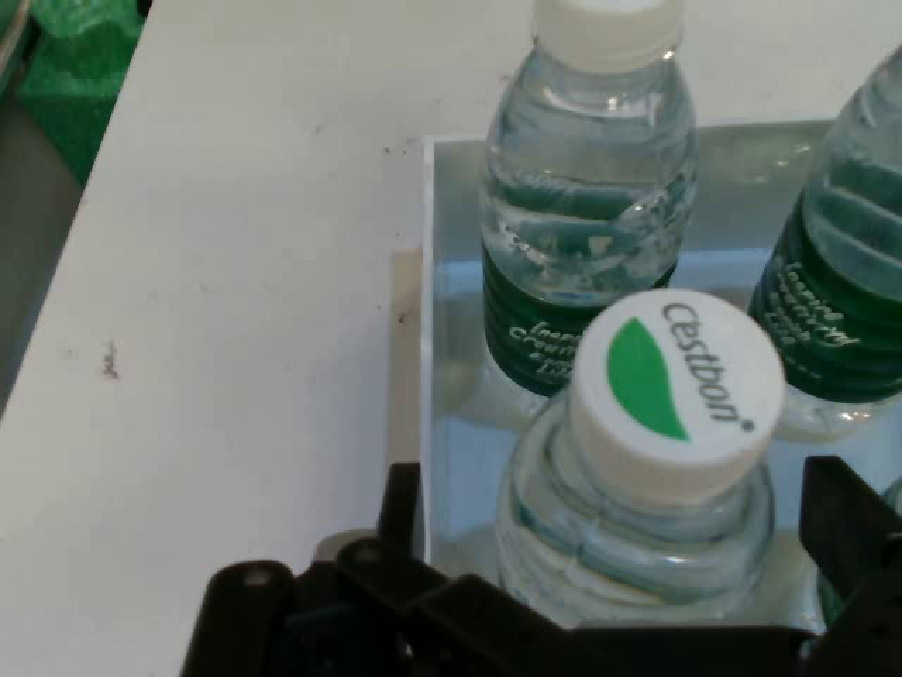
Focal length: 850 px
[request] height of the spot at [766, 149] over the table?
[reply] ~6.5cm.
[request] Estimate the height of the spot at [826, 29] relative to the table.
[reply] ~0.0cm.
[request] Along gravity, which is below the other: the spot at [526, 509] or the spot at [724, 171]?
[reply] The spot at [724, 171].
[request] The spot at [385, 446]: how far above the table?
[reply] ~0.0cm.
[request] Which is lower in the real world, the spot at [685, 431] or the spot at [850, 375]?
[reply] The spot at [850, 375].
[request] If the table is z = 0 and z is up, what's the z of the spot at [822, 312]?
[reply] ~8.1cm.
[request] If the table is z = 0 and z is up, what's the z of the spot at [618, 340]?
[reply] ~18.9cm.
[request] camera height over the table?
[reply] ~30.9cm.
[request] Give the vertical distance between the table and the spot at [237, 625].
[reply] ~19.9cm.
